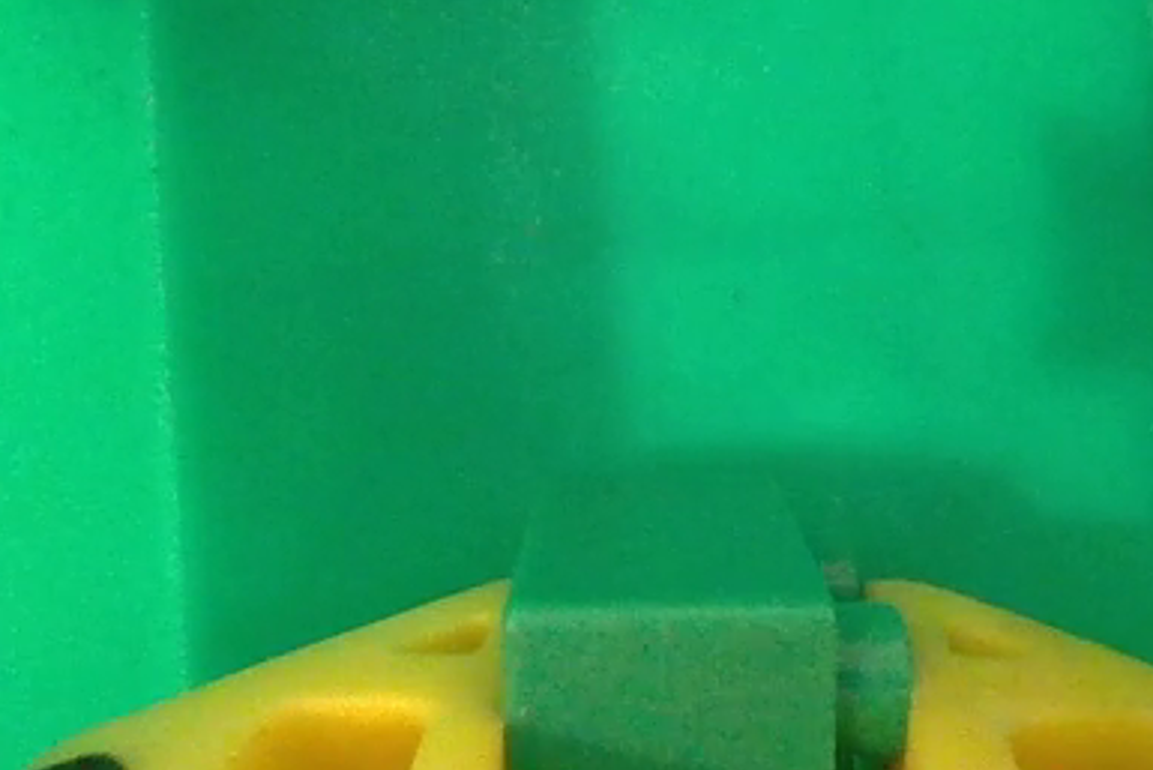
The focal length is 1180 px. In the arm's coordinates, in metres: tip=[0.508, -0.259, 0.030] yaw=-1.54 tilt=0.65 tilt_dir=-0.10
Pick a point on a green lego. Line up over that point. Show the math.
Green lego: at (669, 750)
Where the gripper would land: (711, 644)
Error right in the image ≈ -0.004 m
Error up in the image ≈ -0.002 m
Image right, in the arm's axes = (cos(yaw), sin(yaw)) = (cos(-1.54), sin(-1.54)) = (0.031, -1.000)
Image up, in the arm's axes = (-sin(yaw), cos(yaw)) = (1.000, 0.031)
Move = error right × image right + error up × image up = -0.004 × (0.031, -1.000) + (-0.002) × (1.000, 0.031) = (-0.002, 0.004) m
Target = tip + move = (0.508, -0.259) + (-0.002, 0.004) = (0.506, -0.255) m
Length of the move = √((-0.002)² + 0.004²) = 0.004 m
Lined up before the move (within 0.02 m)? 0.004 < 0.02, so yes
